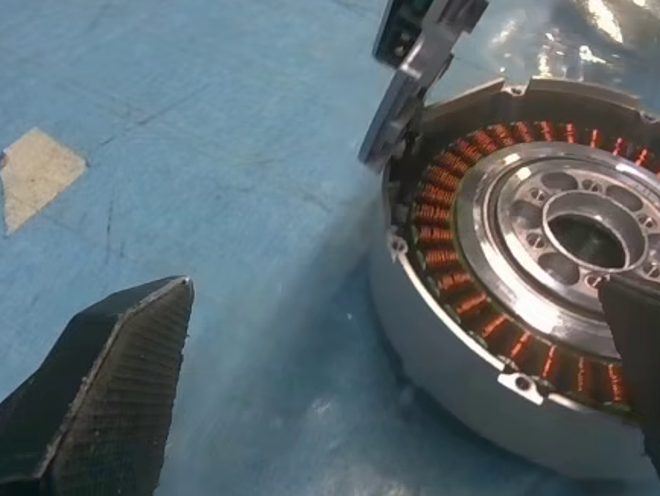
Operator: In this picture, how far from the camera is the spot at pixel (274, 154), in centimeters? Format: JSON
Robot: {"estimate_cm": 17.4}
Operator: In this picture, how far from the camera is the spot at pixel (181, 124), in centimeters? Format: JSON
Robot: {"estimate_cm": 17.9}
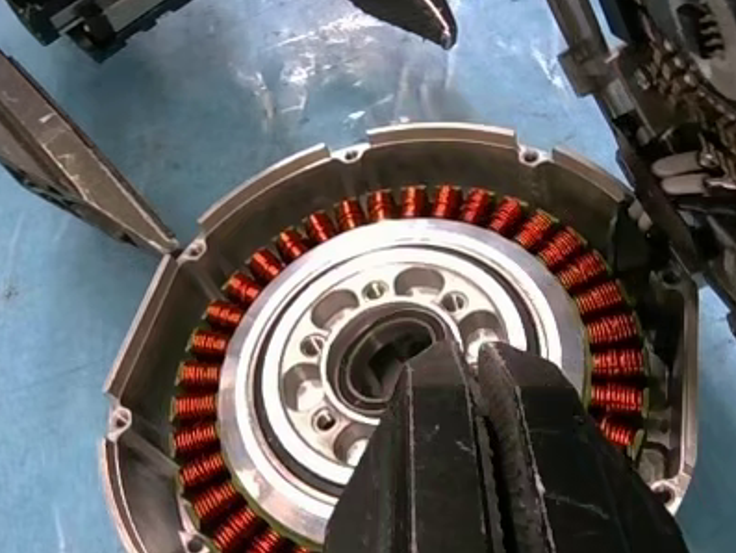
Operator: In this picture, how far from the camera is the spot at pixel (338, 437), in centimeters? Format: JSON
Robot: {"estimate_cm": 11.4}
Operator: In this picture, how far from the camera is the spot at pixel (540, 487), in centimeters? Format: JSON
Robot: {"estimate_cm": 6.3}
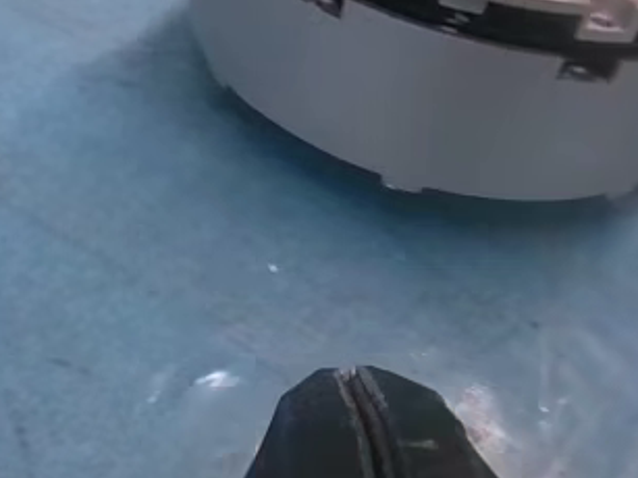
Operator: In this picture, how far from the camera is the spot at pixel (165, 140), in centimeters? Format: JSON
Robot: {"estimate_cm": 13.5}
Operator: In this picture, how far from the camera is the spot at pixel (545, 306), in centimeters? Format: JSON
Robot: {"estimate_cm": 12.2}
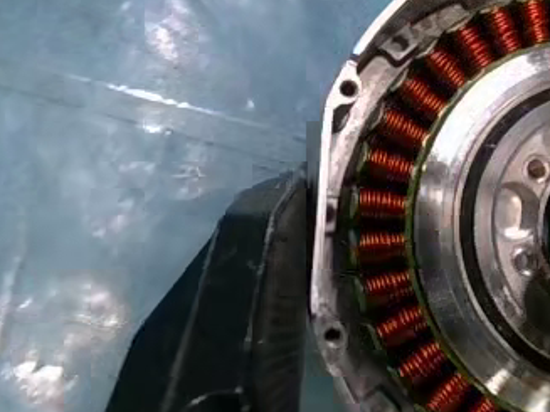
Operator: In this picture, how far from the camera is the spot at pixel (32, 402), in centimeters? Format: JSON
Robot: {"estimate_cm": 11.0}
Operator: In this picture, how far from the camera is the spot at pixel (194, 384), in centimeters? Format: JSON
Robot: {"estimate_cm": 6.4}
